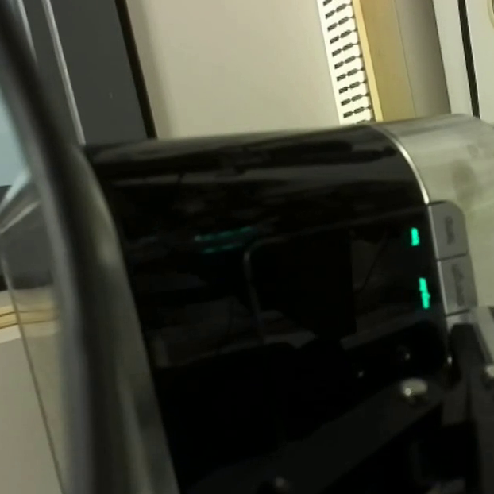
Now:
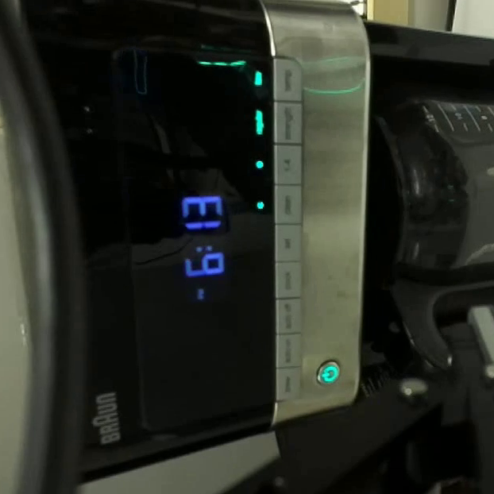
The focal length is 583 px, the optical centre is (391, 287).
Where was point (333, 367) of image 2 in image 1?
out of view
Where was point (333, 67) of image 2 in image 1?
[490, 199]
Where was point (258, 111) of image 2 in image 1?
[421, 279]
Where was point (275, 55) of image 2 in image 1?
[430, 202]
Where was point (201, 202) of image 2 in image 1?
hidden
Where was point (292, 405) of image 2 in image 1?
out of view
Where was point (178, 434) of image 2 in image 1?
out of view
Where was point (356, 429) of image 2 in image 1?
on the gripper
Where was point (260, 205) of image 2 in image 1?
hidden
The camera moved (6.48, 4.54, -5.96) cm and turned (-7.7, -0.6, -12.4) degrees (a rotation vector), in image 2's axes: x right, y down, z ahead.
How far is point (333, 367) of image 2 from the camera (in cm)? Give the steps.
In image 1: out of view, so can't triangulate
Depth by eye ≈ 27.9 cm
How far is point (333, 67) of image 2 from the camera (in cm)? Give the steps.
In image 1: (490, 199)
Lens distortion: small
With the camera's turn undone = (490, 199) rotated by (7.7, 0.6, 12.4) degrees = (525, 142)
Disparity in x = 525 - 333 = 192 px
Pixels from centre = 525 - 391 = 134 px
Depth = (focal length · move right - pixels from centre · move ahead) / disparity = (583 · 6.48 - 134 · (-5.96)) / 192 = (3777.84 - (-798.64)) / 192 = 4576.48 / 192 = 23.8 cm
